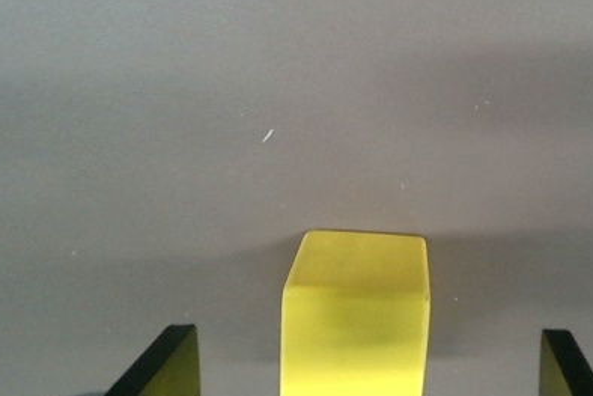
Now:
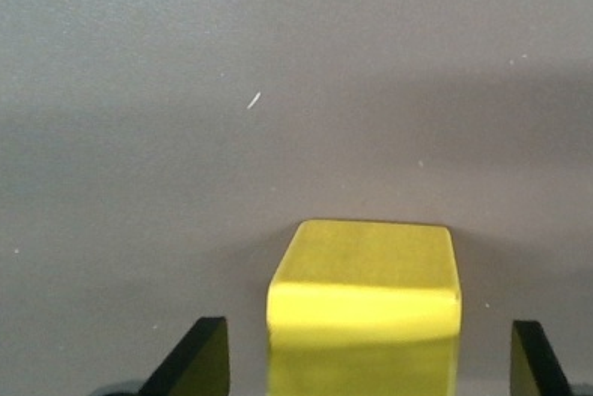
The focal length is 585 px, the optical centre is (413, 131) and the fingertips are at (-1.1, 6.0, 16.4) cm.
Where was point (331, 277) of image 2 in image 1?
[330, 281]
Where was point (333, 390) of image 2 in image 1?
[331, 366]
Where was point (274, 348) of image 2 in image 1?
[287, 335]
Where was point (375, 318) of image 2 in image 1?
[364, 313]
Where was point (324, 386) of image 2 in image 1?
[324, 363]
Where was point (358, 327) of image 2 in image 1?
[350, 319]
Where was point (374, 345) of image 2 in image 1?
[362, 334]
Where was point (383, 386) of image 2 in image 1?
[369, 364]
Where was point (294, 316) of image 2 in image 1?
[302, 311]
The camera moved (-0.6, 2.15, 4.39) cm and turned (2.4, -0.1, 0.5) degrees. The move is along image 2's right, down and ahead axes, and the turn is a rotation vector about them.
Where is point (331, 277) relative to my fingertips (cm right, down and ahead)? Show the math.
Same point in image 1: (330, 281)
Lens distortion: small
Without the rotation = (330, 281) rotated by (-2.4, 0.1, -0.5) degrees = (332, 308)
Disparity in y = 308 − 277 = 31 px
Pixels from centre = 308 − 131 = 177 px
Depth = (focal length × move down − pixels from centre × move ahead) ÷ disparity = (585 × 2.15 − 177 × 4.39) ÷ 31 = (1257.75 − 777.03) ÷ 31 = 480.72 ÷ 31 = 15.5 cm
Right of the camera = (x − centre x) × depth ÷ focal length = (331 − 413) × 15.5 ÷ 585 = -2.2 cm
Down from the camera = (y − centre y) × depth ÷ focal length = (277 − 131) × 15.5 ÷ 585 = 3.9 cm
Offset = (right, down, depth) − fingertips = (-2.2, 3.9, 15.5) − (-1.1, 6.0, 16.4) = (-1.1, -2.1, -0.9) cm
Between the fingers? no
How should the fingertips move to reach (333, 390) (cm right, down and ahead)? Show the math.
Same point in image 1: (331, 366)
Lens distortion: small
Without the rotation = (331, 366) rotated by (-2.4, 0.1, -0.5) degrees = (333, 396)
Disparity in y = 396 − 390 = 6 px, too small to triangulate
Depth by eye ≈ 15.3 cm
Right of the camera = (x − centre x) × depth ÷ focal length = (333 − 413) × 15.3 ÷ 585 = -2.1 cm
Down from the camera = (y − centre y) × depth ÷ focal length = (390 − 131) × 15.3 ÷ 585 = 6.8 cm
Offset = (right, down, depth) − fingertips = (-2.1, 6.8, 15.3) − (-1.1, 6.0, 16.4) = (-1.0, 0.8, -1.1) cm
Between the fingers? yes
